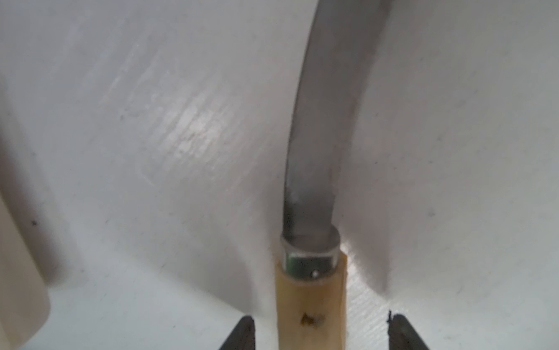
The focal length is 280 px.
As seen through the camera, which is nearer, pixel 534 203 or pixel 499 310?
pixel 534 203

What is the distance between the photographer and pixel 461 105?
0.073 m

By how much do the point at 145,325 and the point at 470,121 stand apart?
0.417 ft

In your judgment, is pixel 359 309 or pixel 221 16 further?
pixel 359 309

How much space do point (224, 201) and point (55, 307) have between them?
7.0 centimetres

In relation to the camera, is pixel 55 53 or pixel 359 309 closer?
pixel 55 53

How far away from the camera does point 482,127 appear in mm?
75

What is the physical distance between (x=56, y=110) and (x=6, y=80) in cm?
1.1

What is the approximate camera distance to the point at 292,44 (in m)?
0.068

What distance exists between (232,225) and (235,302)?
31 millimetres

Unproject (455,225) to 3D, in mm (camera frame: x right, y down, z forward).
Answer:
(59, 16, 90)

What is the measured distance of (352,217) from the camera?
9.1 centimetres

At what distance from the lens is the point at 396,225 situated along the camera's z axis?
91mm

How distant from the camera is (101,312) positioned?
107mm

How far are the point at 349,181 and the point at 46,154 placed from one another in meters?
0.083

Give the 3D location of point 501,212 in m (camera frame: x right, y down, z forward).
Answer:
(0.073, 0.011, 0.087)

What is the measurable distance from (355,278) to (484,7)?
85mm

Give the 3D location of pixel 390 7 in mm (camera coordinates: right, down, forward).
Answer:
(27, -38, 64)

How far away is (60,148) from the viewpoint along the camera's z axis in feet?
0.259

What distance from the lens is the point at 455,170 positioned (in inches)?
3.21

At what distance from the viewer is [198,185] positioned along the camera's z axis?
8.6cm
